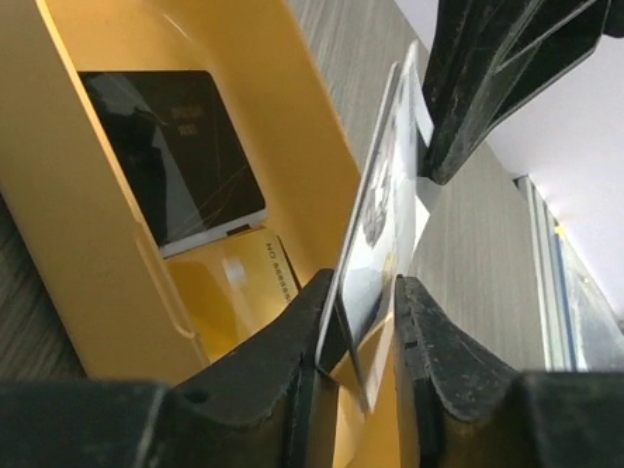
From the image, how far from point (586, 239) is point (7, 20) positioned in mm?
629

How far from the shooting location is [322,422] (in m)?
0.109

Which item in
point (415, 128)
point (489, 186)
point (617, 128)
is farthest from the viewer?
point (617, 128)

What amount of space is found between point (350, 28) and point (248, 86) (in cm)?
15.3

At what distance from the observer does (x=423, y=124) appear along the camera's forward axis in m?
0.161

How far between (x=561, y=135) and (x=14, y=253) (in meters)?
0.498

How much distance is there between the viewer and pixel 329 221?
0.218m

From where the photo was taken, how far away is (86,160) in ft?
0.417

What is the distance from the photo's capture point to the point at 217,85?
221 mm

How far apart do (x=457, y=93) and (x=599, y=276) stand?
1.964ft

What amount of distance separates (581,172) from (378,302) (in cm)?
50.3

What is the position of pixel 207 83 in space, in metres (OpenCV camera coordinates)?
(-0.036, -0.053, 0.216)

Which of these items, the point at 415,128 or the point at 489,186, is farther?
the point at 489,186

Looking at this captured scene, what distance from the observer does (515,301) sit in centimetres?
43.7

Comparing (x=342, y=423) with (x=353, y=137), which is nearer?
(x=342, y=423)

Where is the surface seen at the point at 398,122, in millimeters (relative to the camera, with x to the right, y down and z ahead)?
(20, -25, 134)

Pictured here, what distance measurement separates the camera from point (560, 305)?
0.529m

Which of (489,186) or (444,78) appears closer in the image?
(444,78)

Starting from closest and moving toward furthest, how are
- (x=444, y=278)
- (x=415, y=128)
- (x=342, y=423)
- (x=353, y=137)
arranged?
(x=415, y=128)
(x=342, y=423)
(x=353, y=137)
(x=444, y=278)

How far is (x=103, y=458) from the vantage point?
33mm

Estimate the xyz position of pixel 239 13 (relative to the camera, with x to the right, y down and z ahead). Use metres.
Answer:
(-0.024, -0.075, 0.207)

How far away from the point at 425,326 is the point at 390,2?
0.375 metres

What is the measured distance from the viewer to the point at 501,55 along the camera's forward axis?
162 mm
